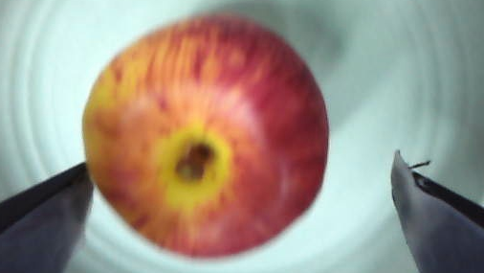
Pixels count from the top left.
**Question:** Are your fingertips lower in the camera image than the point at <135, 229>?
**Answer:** no

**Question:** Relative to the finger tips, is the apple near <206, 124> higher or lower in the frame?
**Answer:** higher

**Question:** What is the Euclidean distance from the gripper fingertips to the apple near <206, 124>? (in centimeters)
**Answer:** 3.9 cm

